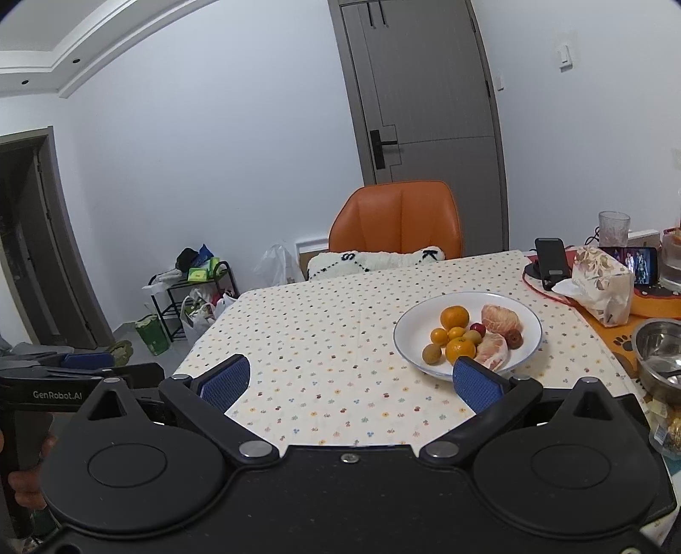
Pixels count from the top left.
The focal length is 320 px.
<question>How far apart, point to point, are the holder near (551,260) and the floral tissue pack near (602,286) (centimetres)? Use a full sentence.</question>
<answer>In the real scene, the holder near (551,260) and the floral tissue pack near (602,286) are separated by 17.0 centimetres, point to point.</answer>
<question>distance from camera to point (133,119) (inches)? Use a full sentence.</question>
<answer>In this image, the depth of point (133,119) is roughly 66.2 inches.</answer>
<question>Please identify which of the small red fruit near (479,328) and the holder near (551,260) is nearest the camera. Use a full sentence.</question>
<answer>The small red fruit near (479,328) and the holder near (551,260) differ in depth, and the closer of them is the small red fruit.</answer>
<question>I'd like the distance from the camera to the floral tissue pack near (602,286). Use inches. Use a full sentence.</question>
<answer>Relative to the camera, the floral tissue pack near (602,286) sits at a depth of 14.1 inches.</answer>
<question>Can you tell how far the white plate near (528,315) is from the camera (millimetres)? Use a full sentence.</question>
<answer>In this image, the depth of the white plate near (528,315) is roughly 396 millimetres.</answer>
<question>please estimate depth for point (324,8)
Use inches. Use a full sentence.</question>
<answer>Along the camera's viewing axis, point (324,8) is 54.4 inches out.</answer>
